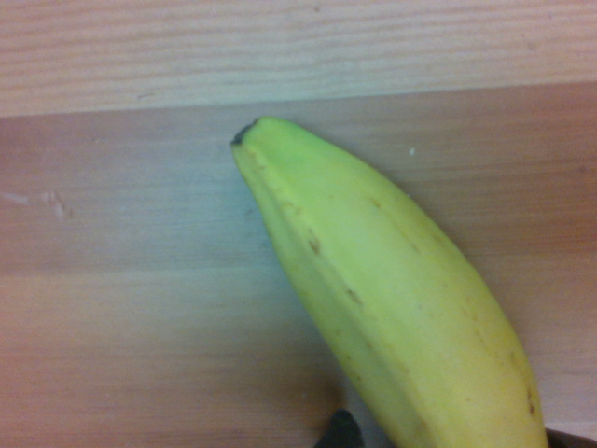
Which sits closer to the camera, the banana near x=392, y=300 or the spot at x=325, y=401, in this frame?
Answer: banana near x=392, y=300
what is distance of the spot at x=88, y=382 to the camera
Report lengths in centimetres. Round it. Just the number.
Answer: 13
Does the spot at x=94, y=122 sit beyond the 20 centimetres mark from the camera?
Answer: No.
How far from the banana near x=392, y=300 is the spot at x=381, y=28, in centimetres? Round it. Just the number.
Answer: 6
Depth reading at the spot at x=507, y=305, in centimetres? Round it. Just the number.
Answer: 12
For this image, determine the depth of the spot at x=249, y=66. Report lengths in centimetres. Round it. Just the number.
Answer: 12
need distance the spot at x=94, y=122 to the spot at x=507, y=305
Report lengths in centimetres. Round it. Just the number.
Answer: 10
